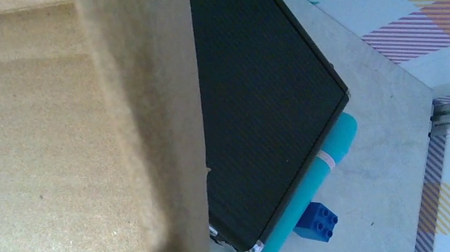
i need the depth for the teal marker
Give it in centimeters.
Close to 35.2 cm.

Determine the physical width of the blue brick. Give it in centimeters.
3.8 cm wide.

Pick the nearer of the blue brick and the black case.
The black case sits closer.

